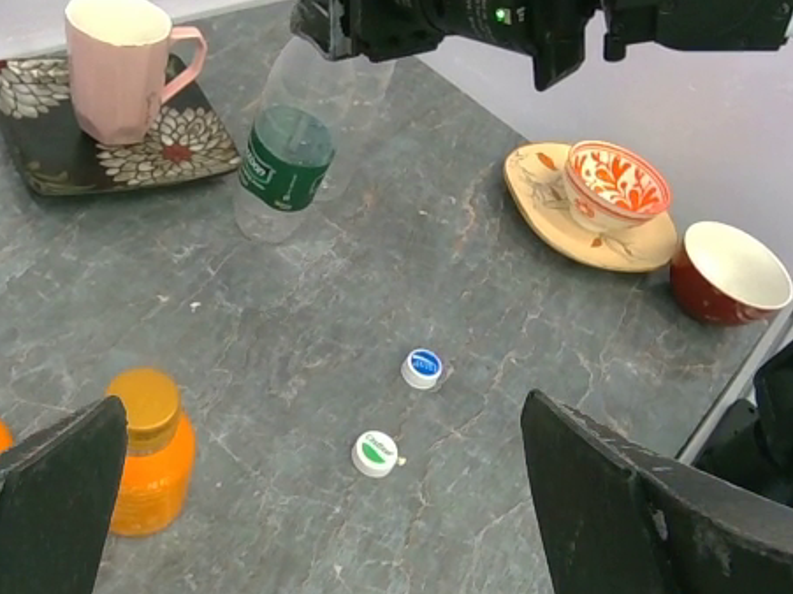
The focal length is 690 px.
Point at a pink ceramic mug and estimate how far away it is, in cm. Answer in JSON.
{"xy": [120, 34], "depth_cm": 58.8}
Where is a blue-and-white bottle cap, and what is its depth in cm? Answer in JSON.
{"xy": [421, 371], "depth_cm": 55.2}
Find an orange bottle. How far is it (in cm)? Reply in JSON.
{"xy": [159, 429], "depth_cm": 35.4}
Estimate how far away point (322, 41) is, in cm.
43.1
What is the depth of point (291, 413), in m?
0.51
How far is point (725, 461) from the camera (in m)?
0.55
